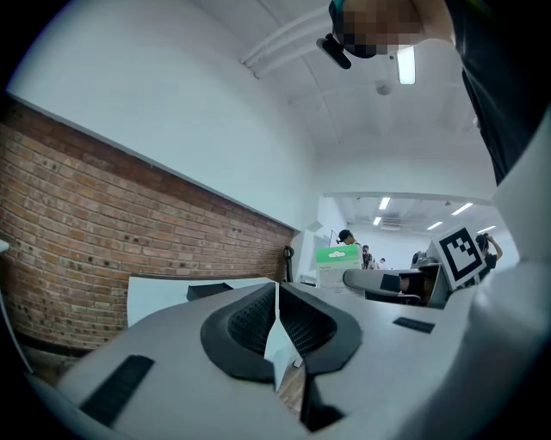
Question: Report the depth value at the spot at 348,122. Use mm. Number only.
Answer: 1680

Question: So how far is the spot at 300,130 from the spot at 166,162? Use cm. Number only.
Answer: 195.7

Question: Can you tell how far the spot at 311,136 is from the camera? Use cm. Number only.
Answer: 215.9

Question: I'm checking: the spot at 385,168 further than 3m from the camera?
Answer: no

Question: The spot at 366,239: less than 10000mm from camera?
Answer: yes

